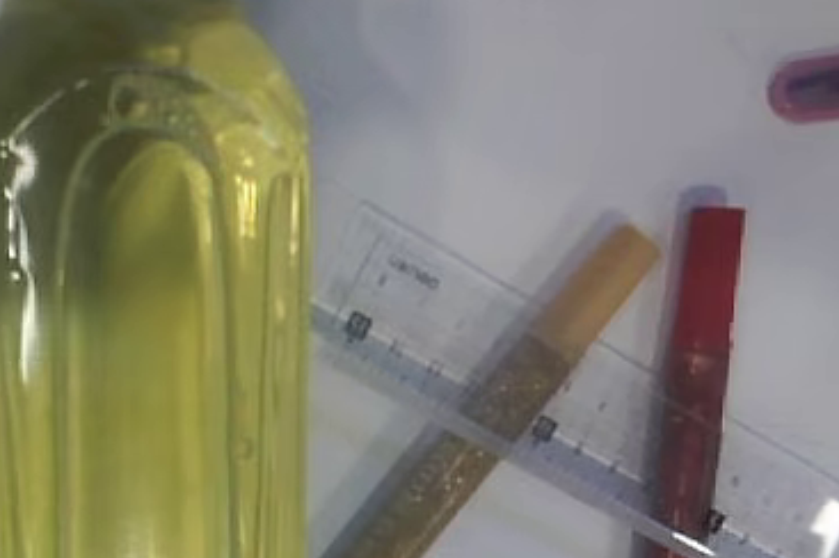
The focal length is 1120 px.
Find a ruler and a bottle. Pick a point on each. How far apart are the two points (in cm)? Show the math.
Ruler: at (412, 319), depth ≈ 25.3 cm
Bottle: at (133, 126), depth ≈ 17.6 cm
Difference in the image plane ≈ 5.9 cm
Depth difference = 25.3 − 17.6 = 7.7 cm
Distance = √(difference in the image plane² + depth difference²) = √(5.9² + 7.7²) = 9.7 cm
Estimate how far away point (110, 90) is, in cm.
17.5
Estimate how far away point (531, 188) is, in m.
0.255
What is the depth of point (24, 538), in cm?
18.5
